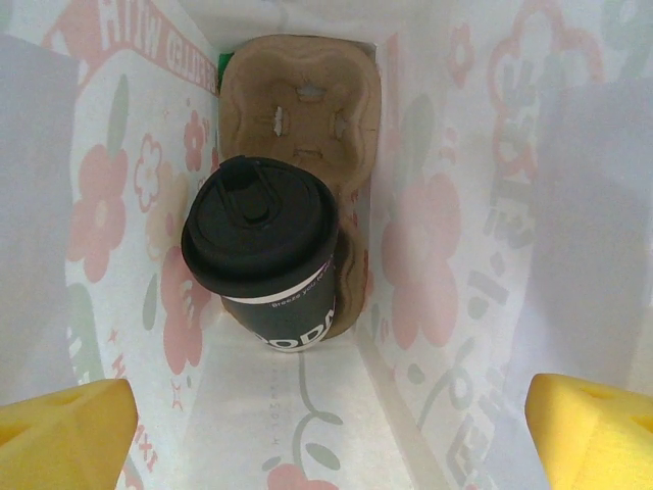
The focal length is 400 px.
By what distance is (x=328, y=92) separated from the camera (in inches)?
10.66

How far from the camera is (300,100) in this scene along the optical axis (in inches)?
10.86

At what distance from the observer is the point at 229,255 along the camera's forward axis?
187 mm

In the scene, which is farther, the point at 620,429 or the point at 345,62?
the point at 345,62

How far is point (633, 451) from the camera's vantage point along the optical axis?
0.063m

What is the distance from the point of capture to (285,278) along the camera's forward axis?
19.5 cm

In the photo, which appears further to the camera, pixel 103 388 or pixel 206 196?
pixel 206 196

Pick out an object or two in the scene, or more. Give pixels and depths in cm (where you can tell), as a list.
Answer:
- white paper bag [449, 204]
- brown cardboard carrier [301, 102]: 27.6 cm

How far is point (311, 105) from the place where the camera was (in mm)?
276

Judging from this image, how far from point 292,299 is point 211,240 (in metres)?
0.051

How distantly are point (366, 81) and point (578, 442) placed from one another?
228mm

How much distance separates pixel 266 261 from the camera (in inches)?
7.49

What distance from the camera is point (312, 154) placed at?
11.07 inches

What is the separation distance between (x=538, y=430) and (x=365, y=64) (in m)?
0.226

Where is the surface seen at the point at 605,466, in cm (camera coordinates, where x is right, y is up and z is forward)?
(4.9, -3.9, 6.9)

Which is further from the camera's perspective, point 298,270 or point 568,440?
point 298,270

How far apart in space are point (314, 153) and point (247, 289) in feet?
0.417

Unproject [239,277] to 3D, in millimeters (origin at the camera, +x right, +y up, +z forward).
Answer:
(-43, -15, 193)
